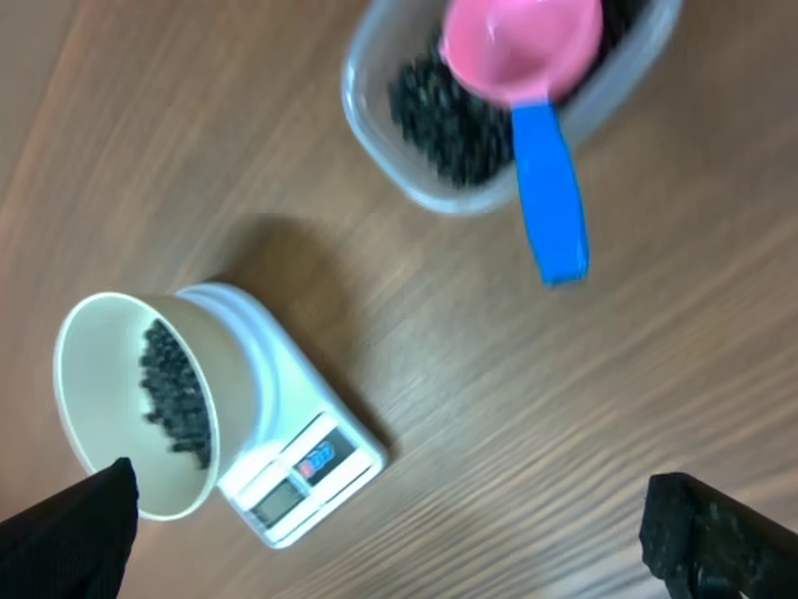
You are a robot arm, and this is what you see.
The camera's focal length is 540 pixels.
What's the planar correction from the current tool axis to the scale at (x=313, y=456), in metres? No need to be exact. 0.07 m to the left, 0.21 m down
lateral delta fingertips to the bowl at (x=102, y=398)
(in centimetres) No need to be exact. 24 cm to the left
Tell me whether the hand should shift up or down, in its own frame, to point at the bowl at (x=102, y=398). Down
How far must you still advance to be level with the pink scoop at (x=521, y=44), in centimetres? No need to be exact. 21 cm
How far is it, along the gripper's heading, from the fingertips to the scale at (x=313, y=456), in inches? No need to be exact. 10 in
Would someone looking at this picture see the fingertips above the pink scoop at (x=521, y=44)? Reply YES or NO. NO
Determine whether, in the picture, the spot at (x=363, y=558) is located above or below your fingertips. Below
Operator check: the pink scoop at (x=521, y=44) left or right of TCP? Right
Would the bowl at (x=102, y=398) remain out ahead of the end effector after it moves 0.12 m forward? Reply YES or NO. YES
